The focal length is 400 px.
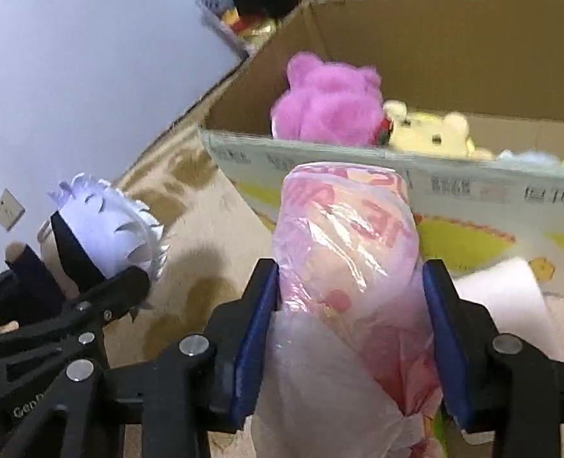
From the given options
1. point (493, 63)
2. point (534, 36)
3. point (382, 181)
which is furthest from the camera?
point (493, 63)

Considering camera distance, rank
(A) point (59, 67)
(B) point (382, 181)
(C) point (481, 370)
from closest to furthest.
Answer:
(C) point (481, 370), (B) point (382, 181), (A) point (59, 67)

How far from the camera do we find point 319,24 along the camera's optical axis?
0.269 m

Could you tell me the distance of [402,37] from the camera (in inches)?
9.65

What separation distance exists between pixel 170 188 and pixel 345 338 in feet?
1.057

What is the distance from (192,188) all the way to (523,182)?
30.6 cm

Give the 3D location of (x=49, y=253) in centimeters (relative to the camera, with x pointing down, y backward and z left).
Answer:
(1.7, -18.4, 12.4)

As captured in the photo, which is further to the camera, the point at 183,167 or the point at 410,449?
the point at 183,167

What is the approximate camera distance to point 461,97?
265 millimetres

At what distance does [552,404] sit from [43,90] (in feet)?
3.877

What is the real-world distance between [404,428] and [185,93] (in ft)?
4.321

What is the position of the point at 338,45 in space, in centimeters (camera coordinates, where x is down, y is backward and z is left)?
(-14.0, -27.9, -4.1)

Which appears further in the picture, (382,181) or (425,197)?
(425,197)

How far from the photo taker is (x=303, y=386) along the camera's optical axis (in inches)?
3.46

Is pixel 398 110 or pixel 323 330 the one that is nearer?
pixel 323 330

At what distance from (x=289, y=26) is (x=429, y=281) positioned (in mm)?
220

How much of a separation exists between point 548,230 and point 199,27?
129.4 centimetres

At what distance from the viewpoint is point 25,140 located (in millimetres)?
920

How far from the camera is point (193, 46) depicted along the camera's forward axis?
3.923 ft

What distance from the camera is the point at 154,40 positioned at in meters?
1.089

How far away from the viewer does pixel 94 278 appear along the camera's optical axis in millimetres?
184

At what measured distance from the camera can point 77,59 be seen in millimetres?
947

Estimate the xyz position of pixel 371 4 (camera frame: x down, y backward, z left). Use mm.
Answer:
(-153, -235, -57)
